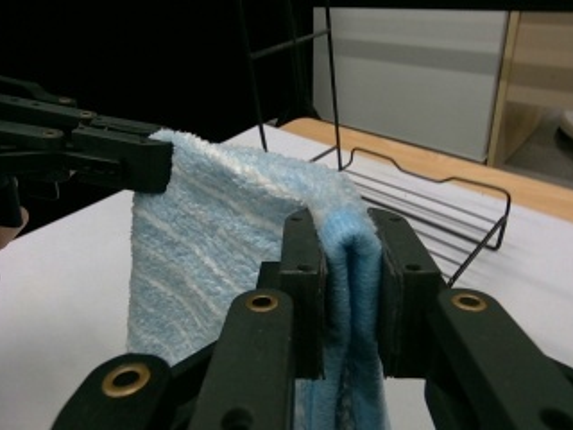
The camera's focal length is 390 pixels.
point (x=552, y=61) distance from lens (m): 1.187
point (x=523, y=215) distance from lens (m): 0.400
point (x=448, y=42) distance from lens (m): 1.359
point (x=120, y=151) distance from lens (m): 0.167
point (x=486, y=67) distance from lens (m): 1.308
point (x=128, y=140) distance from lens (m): 0.166
